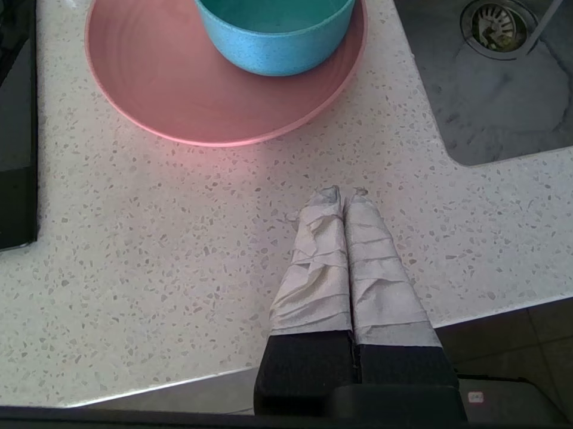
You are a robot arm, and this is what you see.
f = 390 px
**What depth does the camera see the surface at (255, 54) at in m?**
0.272 metres

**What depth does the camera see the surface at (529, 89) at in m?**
0.302 metres

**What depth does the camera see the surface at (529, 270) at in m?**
0.258 metres

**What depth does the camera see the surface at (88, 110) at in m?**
0.302 metres

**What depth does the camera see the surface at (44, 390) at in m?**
0.243 metres

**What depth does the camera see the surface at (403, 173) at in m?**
0.282 metres

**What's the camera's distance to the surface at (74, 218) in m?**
0.276 metres

